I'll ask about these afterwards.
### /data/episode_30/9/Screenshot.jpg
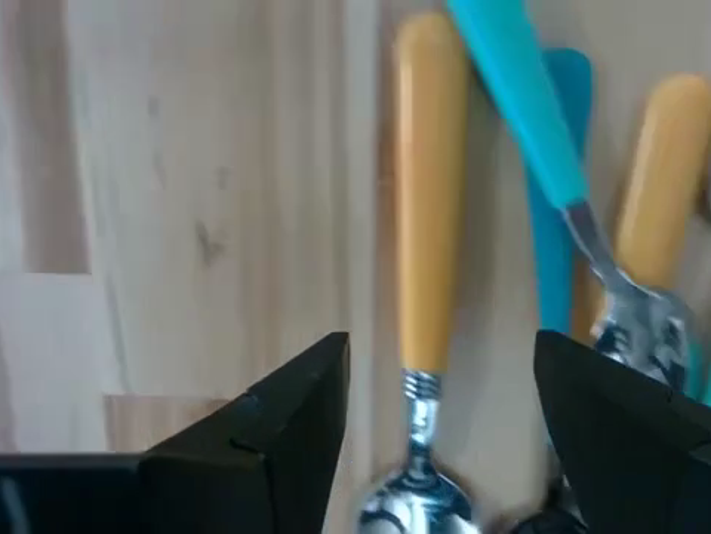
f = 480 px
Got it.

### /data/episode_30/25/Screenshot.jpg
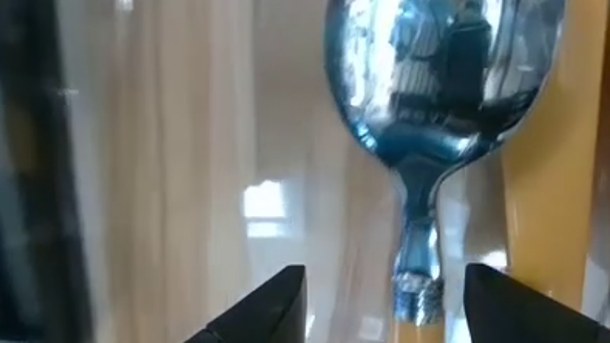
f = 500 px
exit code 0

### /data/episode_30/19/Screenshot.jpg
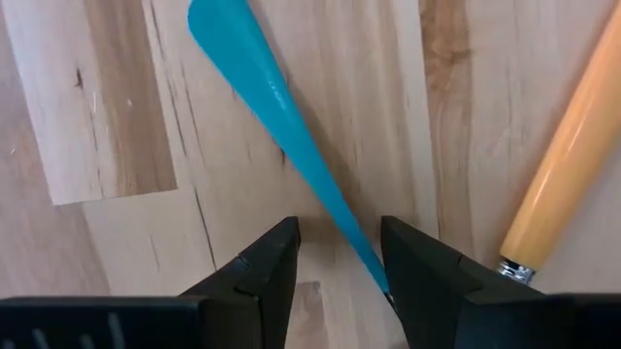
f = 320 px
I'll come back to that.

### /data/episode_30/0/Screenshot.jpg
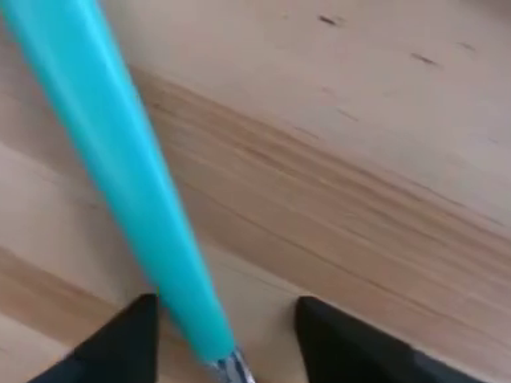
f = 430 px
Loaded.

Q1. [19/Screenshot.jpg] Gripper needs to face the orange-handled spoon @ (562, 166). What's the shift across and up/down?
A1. right: 6.9 cm; up: 2.5 cm

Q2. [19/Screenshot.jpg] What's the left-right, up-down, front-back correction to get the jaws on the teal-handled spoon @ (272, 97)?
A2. left: 2.3 cm; up: 4.5 cm; forward: 0.4 cm

